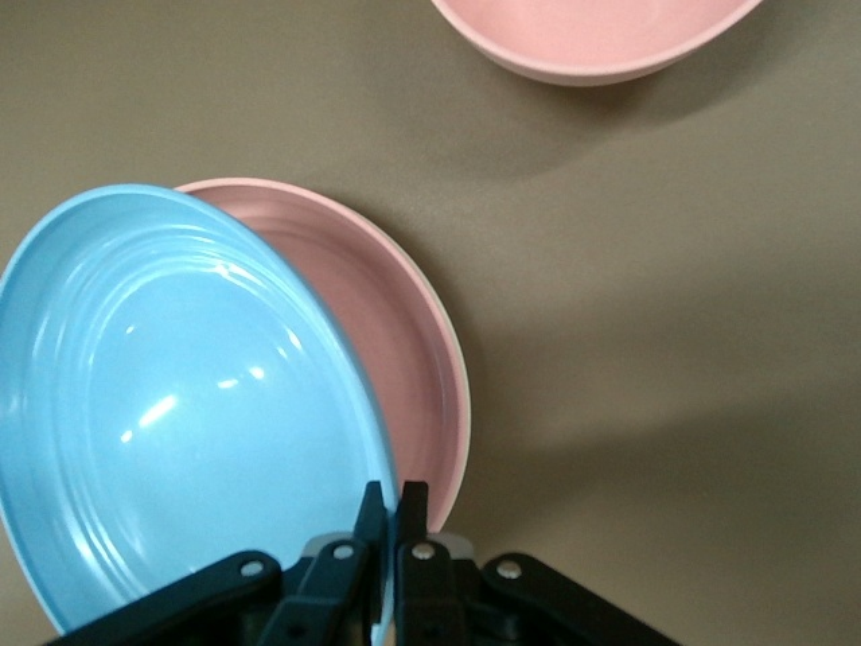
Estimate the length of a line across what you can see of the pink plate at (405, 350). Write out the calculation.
Real size: about 14.5 cm
Edges: (262, 179), (467, 456)
Size in the image = sqrt((467 - 262)^2 + (456 - 179)^2) = 345 px
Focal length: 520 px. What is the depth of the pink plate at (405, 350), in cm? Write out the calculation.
Distance = focal length * real size / size in the image = 520 * 14.5 / 345 = 21.9 cm
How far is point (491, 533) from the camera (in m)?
0.244
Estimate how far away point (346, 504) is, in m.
0.162
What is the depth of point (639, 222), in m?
0.221
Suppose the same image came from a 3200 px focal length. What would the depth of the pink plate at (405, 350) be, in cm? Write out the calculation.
Distance = focal length * real size / size in the image = 3200 * 14.5 / 345 = 134.5 cm
